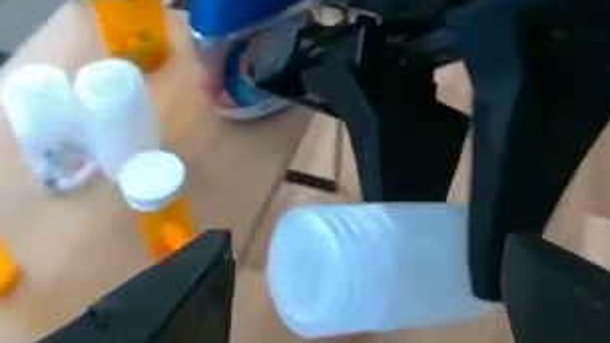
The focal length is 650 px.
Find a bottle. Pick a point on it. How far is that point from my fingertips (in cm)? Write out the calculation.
Where the fingertips would meet: pixel (382, 263), depth ≈ 11.0 cm
Bottle: pixel (369, 266), depth ≈ 17.1 cm
Forward = object depth - fingertip depth = 17.1 - 11.0 = 6.1 cm
Right of the fingertips ≈ 0.2 cm
Down from the fingertips ≈ 1.1 cm
Total distance = √(forward² + right² + down²) = √(6.1² + 0.2² + 1.1²) = 6.2 cm
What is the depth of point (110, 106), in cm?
31.1
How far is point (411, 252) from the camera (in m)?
0.176
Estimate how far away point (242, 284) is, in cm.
46.9
